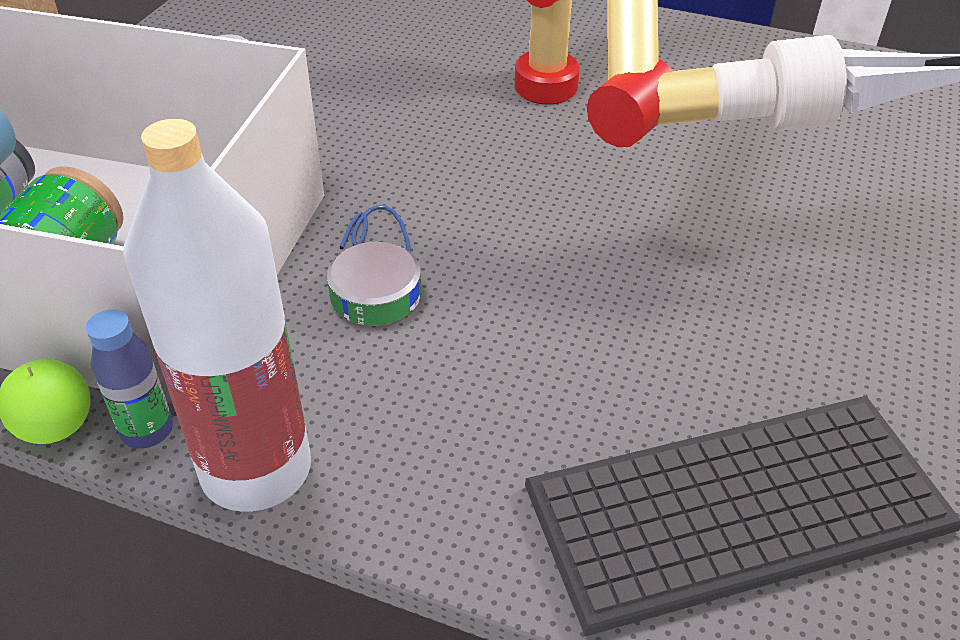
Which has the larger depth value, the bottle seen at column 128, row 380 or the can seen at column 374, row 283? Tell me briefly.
That's the can.
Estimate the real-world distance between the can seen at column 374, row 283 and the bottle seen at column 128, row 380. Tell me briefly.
The distance is about 0.234 metres.
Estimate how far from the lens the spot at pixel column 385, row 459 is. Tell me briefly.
Roughly 0.763 metres from the viewpoint.
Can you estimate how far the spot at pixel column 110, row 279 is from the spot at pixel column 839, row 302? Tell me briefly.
Estimated: 0.640 metres.
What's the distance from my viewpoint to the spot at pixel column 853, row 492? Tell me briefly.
The camera is 0.728 metres from the spot at pixel column 853, row 492.
